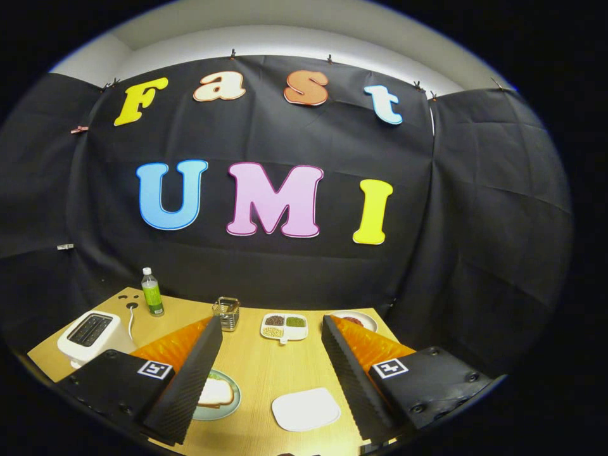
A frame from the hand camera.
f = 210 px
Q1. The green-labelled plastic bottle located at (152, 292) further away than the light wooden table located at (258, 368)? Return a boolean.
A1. True

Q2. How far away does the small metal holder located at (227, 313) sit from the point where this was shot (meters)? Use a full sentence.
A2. The distance between the lens and the small metal holder located at (227, 313) is 0.583 m.

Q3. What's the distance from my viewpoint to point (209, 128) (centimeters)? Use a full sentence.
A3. Seen from the camera, point (209, 128) lies at a depth of 70.6 cm.

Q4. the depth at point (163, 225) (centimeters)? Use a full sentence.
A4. Point (163, 225) lies at roughly 71.8 cm from the camera.

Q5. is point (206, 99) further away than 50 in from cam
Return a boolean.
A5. False

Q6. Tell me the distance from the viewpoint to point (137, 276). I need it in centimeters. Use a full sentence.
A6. The z-distance from the camera to point (137, 276) is 73.1 cm.

